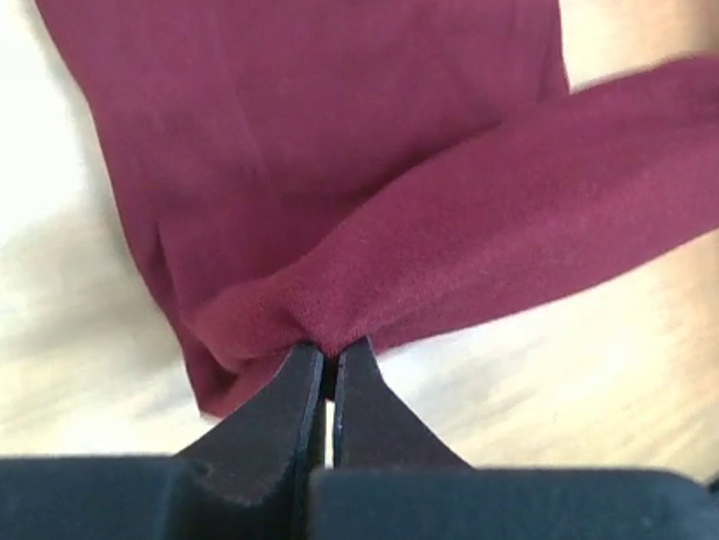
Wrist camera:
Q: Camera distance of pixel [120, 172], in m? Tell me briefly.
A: The camera sees pixel [120, 172] at a depth of 0.271 metres.
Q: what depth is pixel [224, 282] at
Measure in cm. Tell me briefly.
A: The estimated depth of pixel [224, 282] from the camera is 28.1 centimetres.
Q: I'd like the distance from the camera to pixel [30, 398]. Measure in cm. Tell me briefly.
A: Pixel [30, 398] sits 27.0 centimetres from the camera.
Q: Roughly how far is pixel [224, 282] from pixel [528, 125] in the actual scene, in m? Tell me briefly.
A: Pixel [528, 125] lies at a distance from pixel [224, 282] of about 0.137 metres.
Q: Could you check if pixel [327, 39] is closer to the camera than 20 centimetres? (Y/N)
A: N
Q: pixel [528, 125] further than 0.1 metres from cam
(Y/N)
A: Y
